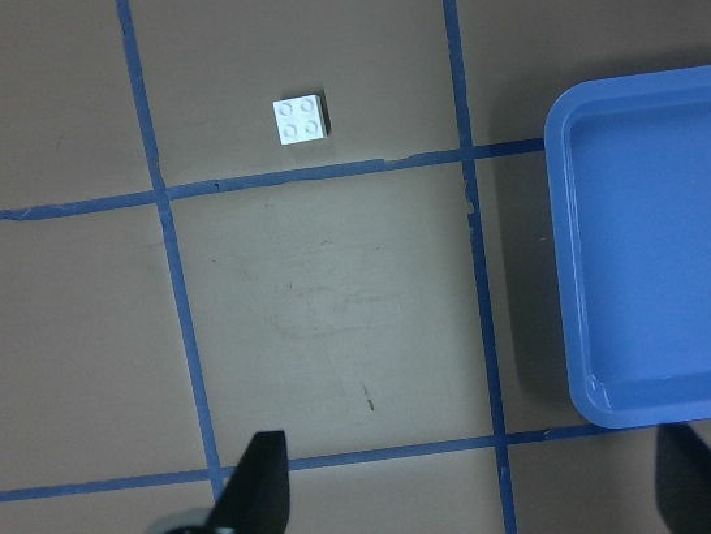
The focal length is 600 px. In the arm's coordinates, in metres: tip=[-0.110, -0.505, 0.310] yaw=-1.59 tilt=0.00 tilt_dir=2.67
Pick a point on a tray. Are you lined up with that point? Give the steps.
Tray: at (693, 175)
Where the gripper would land: (439, 250)
Offset right in the image ≈ 0.196 m
Offset up in the image ≈ 0.057 m
Image right, in the arm's axes = (cos(yaw), sin(yaw)) = (cos(-1.59), sin(-1.59)) = (-0.019, -1.000)
Image up, in the arm's axes = (-sin(yaw), cos(yaw)) = (1.000, -0.019)
Move = offset right × image right + offset up × image up = 0.196 × (-0.019, -1.000) + 0.057 × (1.000, -0.019) = (0.053, -0.197) m
New position = tip + move = (-0.110, -0.505) + (0.053, -0.197) = (-0.057, -0.702) m
Length of the move = √(0.053² + (-0.197)²) = 0.204 m
Lined up (within 0.02 m)? 0.204 ≥ 0.02, so no
